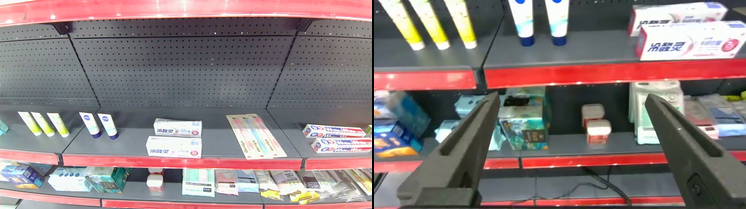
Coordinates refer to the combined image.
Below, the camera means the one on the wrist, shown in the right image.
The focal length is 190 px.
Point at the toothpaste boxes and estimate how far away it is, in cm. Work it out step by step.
Pixel: (688, 40)
Endpoints: (690, 22), (691, 59)
Apparent size = √((691 - 690)² + (59 - 22)²) = 37 px
Real size ≈ 7.1 cm
Depth = focal length × real size / apparent size = 190 × 7.1 / 37 = 36.5 cm
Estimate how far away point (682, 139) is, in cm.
9.0
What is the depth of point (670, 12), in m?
0.413
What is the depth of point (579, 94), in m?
0.797
